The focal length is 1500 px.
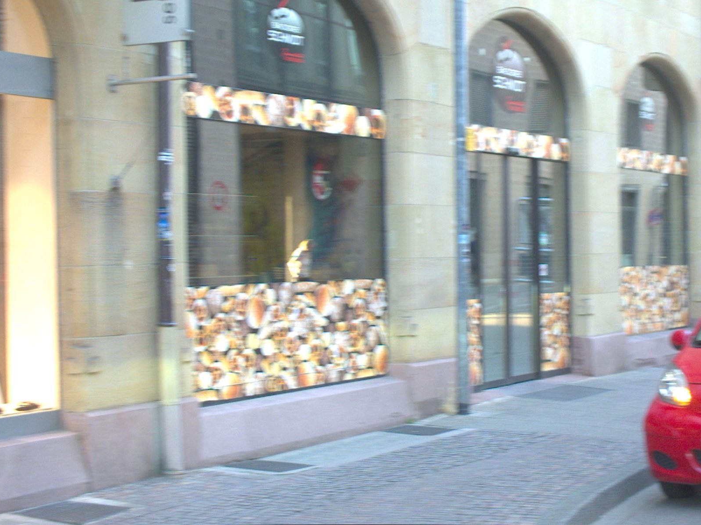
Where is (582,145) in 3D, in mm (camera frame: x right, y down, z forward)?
(2484, -1250, 16056)

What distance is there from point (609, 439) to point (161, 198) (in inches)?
170

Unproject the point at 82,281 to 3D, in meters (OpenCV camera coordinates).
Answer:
(-1.61, 0.11, 9.02)

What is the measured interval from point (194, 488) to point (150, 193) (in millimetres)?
1847

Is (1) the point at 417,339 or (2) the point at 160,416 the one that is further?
(1) the point at 417,339

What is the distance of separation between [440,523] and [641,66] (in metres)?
9.99

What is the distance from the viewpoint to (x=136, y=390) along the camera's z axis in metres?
9.23

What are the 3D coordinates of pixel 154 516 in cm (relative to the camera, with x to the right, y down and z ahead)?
(-111, 143, 849)

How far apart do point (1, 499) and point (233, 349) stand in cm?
263

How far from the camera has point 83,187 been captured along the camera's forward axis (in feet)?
29.4

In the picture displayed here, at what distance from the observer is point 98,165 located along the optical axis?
8.96m

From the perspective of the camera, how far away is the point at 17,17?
9.49 m

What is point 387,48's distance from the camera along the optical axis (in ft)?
41.0

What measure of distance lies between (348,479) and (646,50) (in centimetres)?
904

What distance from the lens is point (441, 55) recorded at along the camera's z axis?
12.8m

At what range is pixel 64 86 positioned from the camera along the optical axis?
8980mm

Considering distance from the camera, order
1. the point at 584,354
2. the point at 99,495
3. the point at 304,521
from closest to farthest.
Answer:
the point at 304,521, the point at 99,495, the point at 584,354

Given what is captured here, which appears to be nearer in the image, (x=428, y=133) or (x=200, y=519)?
(x=200, y=519)

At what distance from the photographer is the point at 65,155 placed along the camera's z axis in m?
9.04

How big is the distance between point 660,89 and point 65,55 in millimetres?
13099

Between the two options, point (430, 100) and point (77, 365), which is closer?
point (77, 365)

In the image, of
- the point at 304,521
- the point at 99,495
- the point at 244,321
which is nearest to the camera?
the point at 304,521

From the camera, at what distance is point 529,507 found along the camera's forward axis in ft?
28.6
